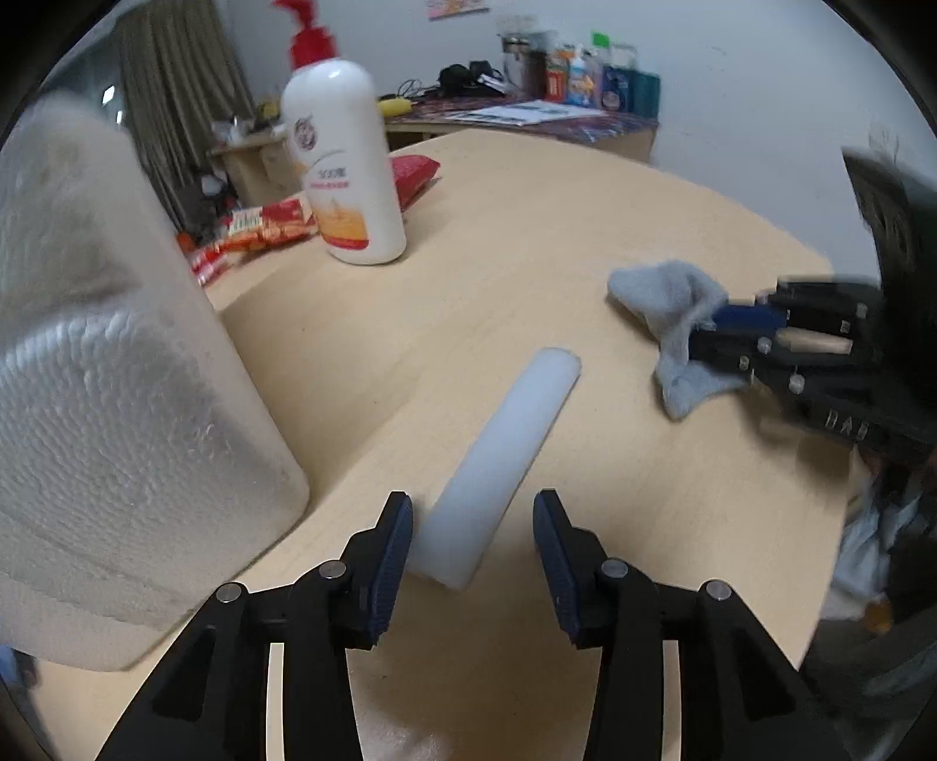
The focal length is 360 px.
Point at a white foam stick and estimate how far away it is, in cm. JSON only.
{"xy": [457, 532], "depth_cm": 12.7}
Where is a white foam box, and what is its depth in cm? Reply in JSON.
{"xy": [180, 424], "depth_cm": 6.6}
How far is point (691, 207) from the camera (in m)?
0.283
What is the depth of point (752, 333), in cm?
13.1
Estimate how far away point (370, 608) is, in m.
0.066
